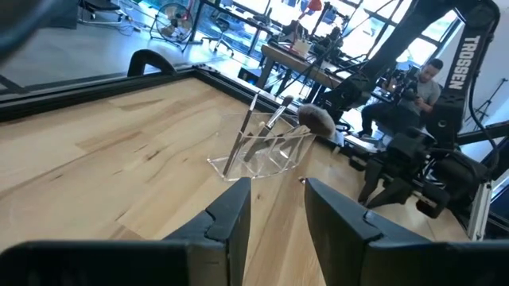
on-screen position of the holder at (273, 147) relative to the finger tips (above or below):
above
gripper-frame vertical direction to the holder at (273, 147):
down
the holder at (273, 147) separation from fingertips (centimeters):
30.9
